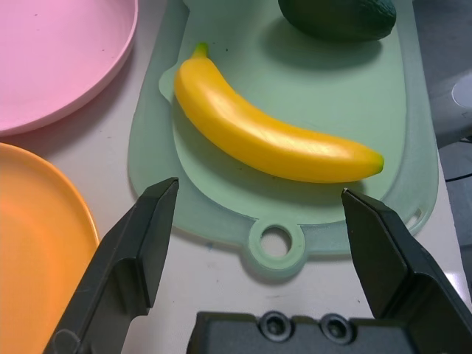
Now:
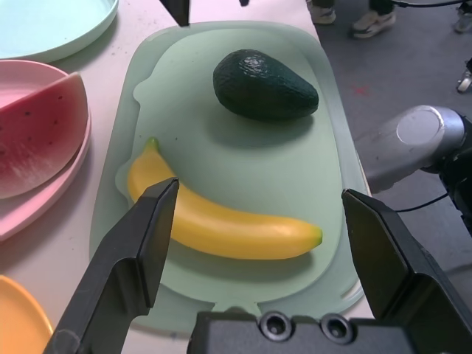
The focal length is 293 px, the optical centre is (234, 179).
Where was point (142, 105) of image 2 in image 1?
[192, 11]
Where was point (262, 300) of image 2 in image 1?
[307, 223]
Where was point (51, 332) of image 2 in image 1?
[90, 219]
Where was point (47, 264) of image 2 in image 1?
[85, 158]
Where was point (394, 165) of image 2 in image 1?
[442, 127]
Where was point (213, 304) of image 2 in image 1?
[254, 220]
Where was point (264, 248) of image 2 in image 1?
[318, 168]
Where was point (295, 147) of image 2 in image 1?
[358, 73]
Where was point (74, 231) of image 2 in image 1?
[113, 130]
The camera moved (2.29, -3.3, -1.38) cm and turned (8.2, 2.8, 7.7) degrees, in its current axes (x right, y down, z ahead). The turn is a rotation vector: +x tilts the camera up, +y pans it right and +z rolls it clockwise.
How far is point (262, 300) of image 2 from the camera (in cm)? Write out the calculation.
In image 1: (307, 223)
Lens distortion: small
Without the rotation = (307, 223) rotated by (-8.2, -2.8, -7.7) degrees = (302, 257)
Disparity in y = 257 - 300 = -43 px
Pixels from centre = 257 - 179 = 78 px
Depth = (focal length × move down - pixels from centre × move ahead) / disparity = (293 × (-3.3) - 78 × (-1.38)) / (-43) = (-966.9 - (-107.64)) / (-43) = -859.26 / (-43) = 20.0 cm
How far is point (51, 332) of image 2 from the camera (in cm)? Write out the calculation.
In image 1: (90, 219)
Lens distortion: small
Without the rotation = (90, 219) rotated by (-8.2, -2.8, -7.7) degrees = (76, 286)
Disparity in y = 286 - 332 = -46 px
Pixels from centre = 286 - 179 = 107 px
Depth = (focal length × move down - pixels from centre × move ahead) / disparity = (293 × (-3.3) - 107 × (-1.38)) / (-46) = (-966.9 - (-147.66)) / (-46) = -819.24 / (-46) = 17.8 cm
